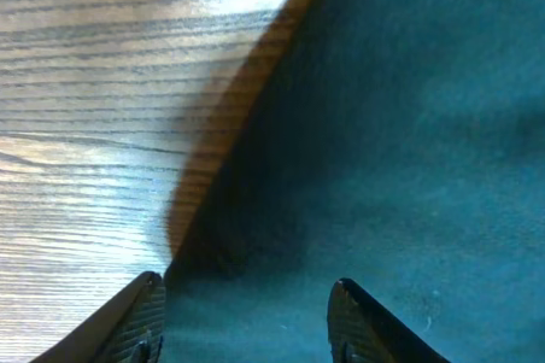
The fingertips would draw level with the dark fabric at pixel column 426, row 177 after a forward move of 7 cm.
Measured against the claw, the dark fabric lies right.
